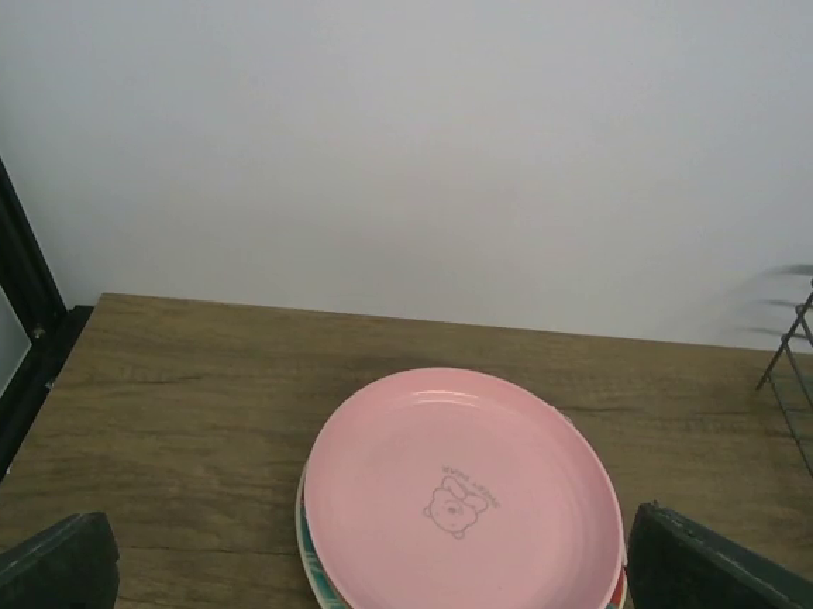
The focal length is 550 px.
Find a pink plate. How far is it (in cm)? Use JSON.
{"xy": [461, 515], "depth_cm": 35.9}
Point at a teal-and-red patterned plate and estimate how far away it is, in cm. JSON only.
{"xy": [334, 604], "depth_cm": 31.5}
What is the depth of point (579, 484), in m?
0.37
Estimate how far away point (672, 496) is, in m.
0.41
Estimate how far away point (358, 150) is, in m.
0.40
